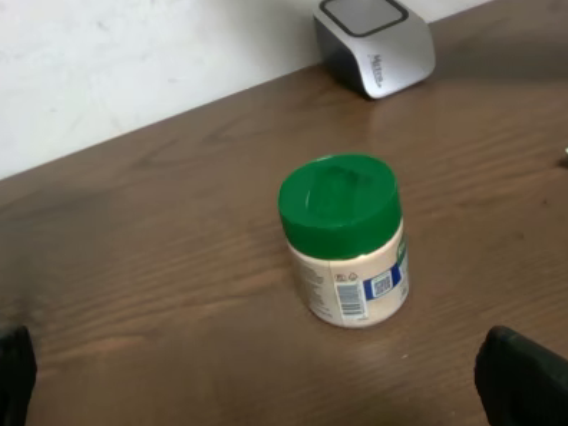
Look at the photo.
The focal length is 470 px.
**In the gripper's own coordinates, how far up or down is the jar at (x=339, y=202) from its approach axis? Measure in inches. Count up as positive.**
-1.7

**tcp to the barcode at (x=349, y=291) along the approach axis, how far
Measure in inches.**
5.3

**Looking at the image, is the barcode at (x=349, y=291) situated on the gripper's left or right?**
right

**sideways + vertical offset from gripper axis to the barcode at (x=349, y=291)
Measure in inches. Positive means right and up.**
[2.1, -3.7]

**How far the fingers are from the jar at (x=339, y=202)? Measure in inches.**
6.3

